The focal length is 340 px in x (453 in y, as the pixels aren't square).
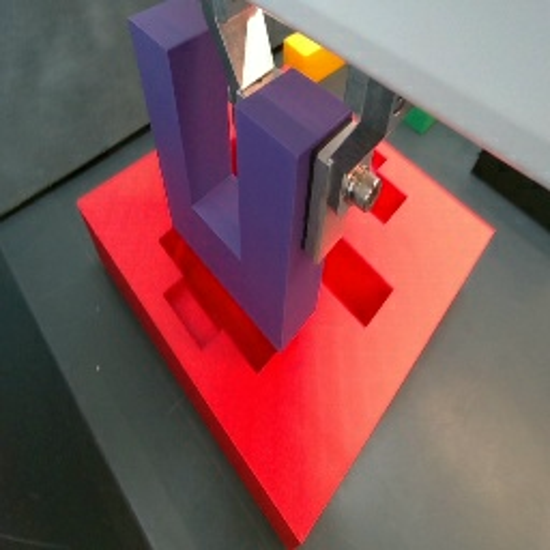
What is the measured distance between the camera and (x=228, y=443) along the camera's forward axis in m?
0.194

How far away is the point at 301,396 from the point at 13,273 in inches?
10.07

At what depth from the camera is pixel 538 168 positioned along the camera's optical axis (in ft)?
0.188

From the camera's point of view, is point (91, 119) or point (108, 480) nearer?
point (108, 480)

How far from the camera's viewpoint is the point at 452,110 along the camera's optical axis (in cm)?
6.3

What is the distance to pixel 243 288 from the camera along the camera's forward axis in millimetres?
186

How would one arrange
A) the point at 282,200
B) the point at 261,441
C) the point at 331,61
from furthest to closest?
the point at 331,61, the point at 261,441, the point at 282,200

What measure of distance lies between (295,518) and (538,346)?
24.7 cm

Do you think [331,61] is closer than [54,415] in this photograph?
No

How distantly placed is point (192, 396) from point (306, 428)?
80 mm

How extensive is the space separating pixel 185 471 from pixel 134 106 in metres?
0.286

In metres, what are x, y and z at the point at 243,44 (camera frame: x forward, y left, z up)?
(0.126, 0.009, 0.066)

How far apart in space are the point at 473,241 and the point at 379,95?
195 mm

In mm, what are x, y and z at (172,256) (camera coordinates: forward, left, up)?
(261, 74, 12)

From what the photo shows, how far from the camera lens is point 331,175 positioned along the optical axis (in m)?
0.114

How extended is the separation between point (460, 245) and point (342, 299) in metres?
0.094

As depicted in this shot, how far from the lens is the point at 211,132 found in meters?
0.179

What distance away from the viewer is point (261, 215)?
141mm

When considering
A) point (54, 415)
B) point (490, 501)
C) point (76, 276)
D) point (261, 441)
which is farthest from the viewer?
point (76, 276)

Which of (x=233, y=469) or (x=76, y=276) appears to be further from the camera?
(x=76, y=276)

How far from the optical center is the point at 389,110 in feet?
0.339

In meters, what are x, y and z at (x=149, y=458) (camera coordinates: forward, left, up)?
(0.223, 0.080, -0.091)

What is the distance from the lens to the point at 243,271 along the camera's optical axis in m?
0.176
